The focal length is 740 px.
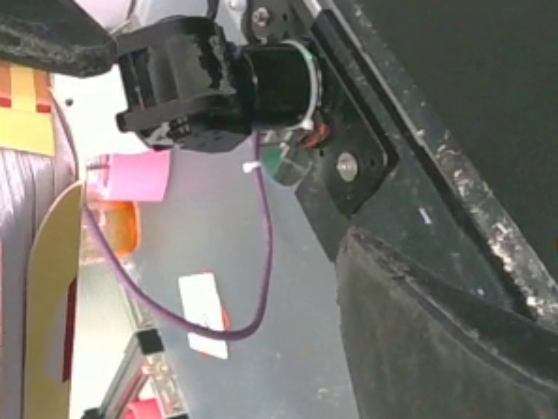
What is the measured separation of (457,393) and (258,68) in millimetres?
425

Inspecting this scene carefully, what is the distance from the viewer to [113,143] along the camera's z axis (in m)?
0.486

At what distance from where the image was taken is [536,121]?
39.1 cm

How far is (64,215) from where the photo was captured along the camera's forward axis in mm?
113

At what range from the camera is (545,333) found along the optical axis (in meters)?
0.099

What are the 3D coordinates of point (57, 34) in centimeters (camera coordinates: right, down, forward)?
(-4.4, -3.5, 14.2)

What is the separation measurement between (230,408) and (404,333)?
670mm

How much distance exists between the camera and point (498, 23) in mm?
399

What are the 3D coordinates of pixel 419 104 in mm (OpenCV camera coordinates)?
(84, -64, 460)

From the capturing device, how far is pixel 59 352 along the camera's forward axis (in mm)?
126

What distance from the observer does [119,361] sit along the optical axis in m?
1.039

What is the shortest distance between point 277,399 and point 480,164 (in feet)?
1.079

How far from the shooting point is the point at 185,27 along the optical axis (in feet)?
1.506

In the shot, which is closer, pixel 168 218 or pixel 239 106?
pixel 239 106

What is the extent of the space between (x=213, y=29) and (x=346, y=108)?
0.108m

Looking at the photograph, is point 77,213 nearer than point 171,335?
Yes

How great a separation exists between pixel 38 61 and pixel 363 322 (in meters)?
0.079

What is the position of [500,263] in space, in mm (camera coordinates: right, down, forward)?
(120, 29, 434)

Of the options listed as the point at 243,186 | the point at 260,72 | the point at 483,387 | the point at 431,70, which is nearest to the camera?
the point at 483,387

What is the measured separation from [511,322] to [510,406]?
0.022 m

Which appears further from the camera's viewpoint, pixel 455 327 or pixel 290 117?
pixel 290 117

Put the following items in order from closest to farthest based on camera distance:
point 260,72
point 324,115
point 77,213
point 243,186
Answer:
point 77,213 < point 260,72 < point 324,115 < point 243,186

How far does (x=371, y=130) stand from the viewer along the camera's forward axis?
1.627 ft
